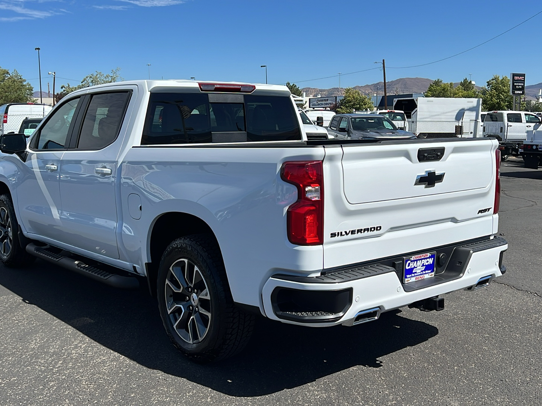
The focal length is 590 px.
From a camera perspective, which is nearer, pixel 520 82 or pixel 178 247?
pixel 178 247

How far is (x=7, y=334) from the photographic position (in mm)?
4555

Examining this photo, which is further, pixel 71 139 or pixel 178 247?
pixel 71 139

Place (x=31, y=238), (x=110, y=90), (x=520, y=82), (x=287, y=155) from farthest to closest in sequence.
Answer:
(x=520, y=82) > (x=31, y=238) > (x=110, y=90) > (x=287, y=155)

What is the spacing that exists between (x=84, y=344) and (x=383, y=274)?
91.7 inches

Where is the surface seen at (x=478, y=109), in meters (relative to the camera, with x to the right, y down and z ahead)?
(10.62, -4.81, 30.96)

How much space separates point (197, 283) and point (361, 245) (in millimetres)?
1184

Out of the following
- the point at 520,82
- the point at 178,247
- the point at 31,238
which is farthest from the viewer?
the point at 520,82

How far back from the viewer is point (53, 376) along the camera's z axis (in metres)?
3.82

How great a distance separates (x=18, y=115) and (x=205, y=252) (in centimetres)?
2295

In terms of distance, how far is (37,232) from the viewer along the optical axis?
19.4ft

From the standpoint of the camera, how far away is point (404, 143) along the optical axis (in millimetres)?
3667

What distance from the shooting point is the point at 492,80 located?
77.2m

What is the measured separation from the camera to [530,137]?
17814 mm

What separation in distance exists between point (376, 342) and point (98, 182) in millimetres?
2535

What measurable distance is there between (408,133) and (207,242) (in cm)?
1889

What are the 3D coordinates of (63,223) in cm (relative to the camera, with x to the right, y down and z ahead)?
(-190, 18, 532)

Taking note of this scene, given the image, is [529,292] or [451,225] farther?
[529,292]

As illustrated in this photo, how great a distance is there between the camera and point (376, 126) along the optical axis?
21.7 m

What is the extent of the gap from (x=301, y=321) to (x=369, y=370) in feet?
3.07

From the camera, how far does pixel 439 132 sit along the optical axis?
3040 centimetres

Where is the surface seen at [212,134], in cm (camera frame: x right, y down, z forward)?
(-50, -59, 500)

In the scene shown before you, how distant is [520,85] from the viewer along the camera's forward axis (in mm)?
40847
